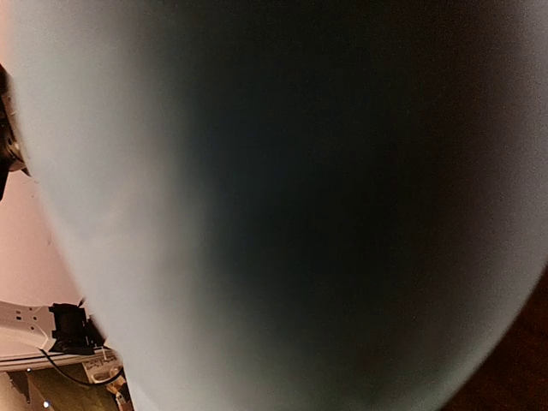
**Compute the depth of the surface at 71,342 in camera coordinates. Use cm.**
36.2

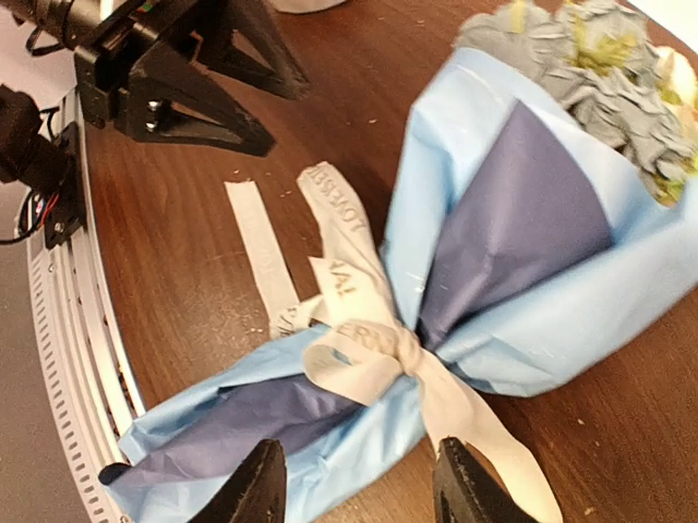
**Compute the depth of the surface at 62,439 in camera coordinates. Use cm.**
25.2

